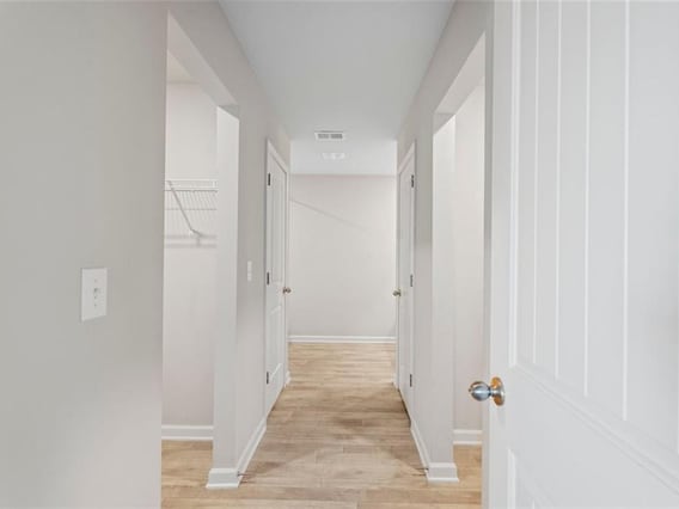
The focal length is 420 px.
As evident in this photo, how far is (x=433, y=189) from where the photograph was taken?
2524mm

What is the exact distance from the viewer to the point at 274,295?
352cm

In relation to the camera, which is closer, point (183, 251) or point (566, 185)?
point (566, 185)

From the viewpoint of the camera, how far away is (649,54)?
0.49 meters

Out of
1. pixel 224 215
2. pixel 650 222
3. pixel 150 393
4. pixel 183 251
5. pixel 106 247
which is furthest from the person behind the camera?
pixel 183 251

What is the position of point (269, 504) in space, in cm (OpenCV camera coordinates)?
(-36, 129, 218)

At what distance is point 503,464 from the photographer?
2.90 ft

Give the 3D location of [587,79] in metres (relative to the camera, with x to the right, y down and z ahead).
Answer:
(0.36, -0.25, 0.61)

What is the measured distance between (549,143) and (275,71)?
2.36m

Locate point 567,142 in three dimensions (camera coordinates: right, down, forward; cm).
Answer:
(36, -18, 66)

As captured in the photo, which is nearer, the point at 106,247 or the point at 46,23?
the point at 46,23

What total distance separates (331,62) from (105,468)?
7.72 feet

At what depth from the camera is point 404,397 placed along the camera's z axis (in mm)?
3614

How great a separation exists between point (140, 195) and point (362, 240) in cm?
506

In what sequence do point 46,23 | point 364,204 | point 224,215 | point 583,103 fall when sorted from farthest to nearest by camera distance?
point 364,204, point 224,215, point 46,23, point 583,103

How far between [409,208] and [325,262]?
117 inches

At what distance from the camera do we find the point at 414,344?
298 centimetres

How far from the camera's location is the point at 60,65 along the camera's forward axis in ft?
2.92

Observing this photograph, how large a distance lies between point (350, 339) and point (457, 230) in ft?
11.9

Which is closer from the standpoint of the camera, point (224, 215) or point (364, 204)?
point (224, 215)

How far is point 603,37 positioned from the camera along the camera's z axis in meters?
0.57

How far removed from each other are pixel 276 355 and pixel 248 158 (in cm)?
184

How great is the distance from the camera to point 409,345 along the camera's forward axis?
3304 mm
